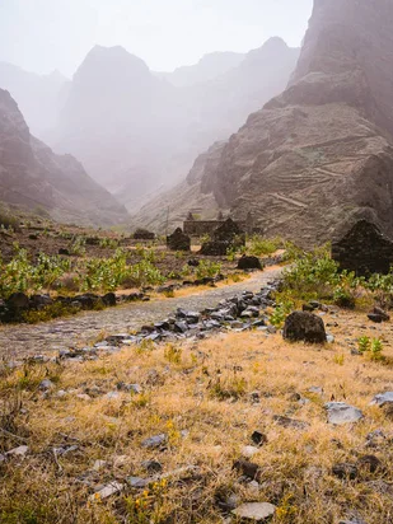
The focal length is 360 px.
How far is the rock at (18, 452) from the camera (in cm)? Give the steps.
Endpoints: (6, 452), (27, 452)
Real span ≈ 16.0 cm
Span in pixels = 27 - 6 = 21 px
Depth = focal length × real span / span in pixels = 360 × 16.0 / 21 = 274.3 cm
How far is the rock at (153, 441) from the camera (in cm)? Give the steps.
Endpoints: (142, 445), (167, 438)
Real span ≈ 21.4 cm
Span in pixels = √((167 - 142)² + (445 - 438)²) = 26 px
Depth = focal length × real span / span in pixels = 360 × 21.4 / 26 = 296.3 cm
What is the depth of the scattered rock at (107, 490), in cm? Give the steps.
Endpoints: (91, 499), (123, 484)
Real span ≈ 22.6 cm
Span in pixels = √((123 - 91)² + (499 - 484)²) = 35 px
Depth = focal length × real span / span in pixels = 360 × 22.6 / 35 = 232.5 cm
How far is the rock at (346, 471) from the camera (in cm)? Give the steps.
Endpoints: (331, 470), (357, 472)
Real span ≈ 19.7 cm
Span in pixels = √((357 - 331)² + (472 - 470)²) = 26 px
Depth = focal length × real span / span in pixels = 360 × 19.7 / 26 = 272.8 cm
